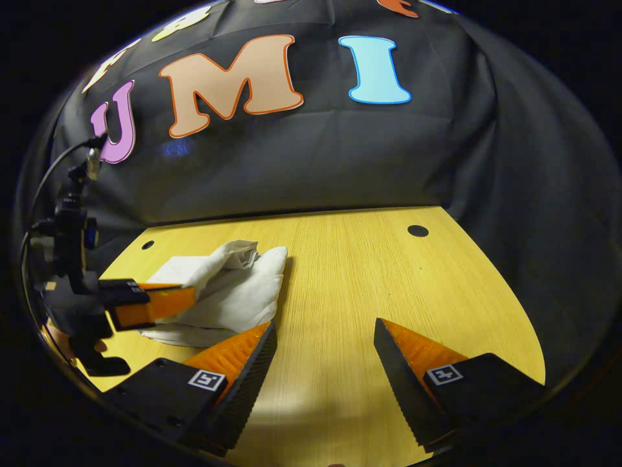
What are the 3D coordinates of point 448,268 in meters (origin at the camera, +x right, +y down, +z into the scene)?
(0.288, 0.082, 0.364)

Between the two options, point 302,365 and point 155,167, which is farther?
point 155,167

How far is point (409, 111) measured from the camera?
41.6cm

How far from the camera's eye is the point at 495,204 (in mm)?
411

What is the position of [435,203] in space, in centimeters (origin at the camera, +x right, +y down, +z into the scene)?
(39.7, -11.3, 57.3)

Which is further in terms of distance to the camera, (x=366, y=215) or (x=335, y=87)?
(x=366, y=215)

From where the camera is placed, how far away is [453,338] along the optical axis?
0.229 m

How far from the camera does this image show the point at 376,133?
465mm

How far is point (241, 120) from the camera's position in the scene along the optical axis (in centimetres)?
45.3

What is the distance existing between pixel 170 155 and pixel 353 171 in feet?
1.814

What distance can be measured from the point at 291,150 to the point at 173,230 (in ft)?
1.763

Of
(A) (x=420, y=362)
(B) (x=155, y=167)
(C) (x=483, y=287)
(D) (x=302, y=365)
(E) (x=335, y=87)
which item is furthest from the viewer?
(B) (x=155, y=167)

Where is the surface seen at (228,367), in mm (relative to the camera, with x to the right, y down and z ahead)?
(-46, 81, 83)

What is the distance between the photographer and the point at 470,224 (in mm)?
519

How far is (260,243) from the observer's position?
21.11 inches

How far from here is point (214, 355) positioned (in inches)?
3.67

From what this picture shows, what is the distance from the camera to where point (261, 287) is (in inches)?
13.27

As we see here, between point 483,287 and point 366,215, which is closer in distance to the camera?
point 483,287

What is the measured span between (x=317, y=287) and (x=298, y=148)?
0.390 meters

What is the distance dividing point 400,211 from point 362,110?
35.2cm

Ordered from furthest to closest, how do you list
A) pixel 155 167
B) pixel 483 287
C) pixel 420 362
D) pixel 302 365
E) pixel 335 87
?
pixel 155 167
pixel 335 87
pixel 483 287
pixel 302 365
pixel 420 362

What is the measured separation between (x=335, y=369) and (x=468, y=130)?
721 mm

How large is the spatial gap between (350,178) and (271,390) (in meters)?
0.566
